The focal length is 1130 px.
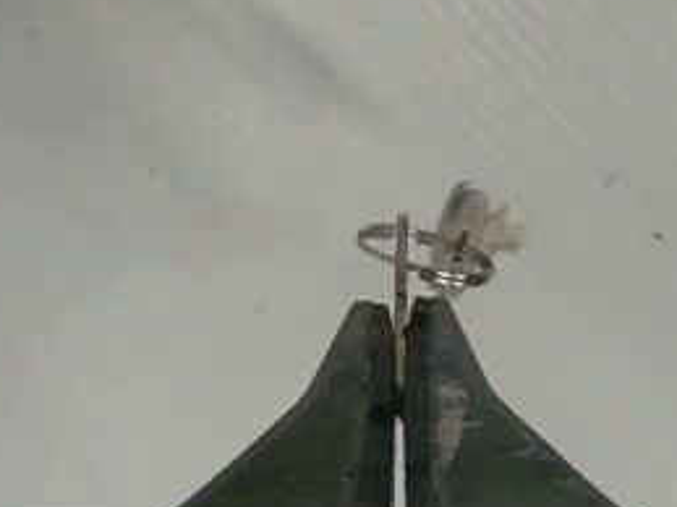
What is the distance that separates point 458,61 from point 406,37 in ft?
0.049

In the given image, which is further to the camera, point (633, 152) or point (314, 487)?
point (633, 152)

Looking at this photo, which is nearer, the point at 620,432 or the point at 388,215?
the point at 388,215

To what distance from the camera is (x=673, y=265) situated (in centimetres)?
31.4

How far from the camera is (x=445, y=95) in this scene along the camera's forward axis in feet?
0.954

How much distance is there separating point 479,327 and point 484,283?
0.051 ft

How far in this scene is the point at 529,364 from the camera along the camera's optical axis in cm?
32.8

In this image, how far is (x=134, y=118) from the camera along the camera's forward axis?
0.964 feet

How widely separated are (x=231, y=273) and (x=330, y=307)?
0.029 metres

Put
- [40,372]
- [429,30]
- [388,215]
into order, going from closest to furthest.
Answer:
[429,30], [388,215], [40,372]

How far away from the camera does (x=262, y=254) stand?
311 millimetres

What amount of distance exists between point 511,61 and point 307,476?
0.702ft

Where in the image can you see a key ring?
(429, 246)

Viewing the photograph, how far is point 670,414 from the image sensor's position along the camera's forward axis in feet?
1.103

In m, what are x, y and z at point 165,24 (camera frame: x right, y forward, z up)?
(-0.042, 0.282, 0.057)

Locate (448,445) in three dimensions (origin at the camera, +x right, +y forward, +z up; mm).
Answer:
(9, 94, -16)

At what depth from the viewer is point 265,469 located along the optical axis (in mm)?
91

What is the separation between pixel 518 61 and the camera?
28.6 cm
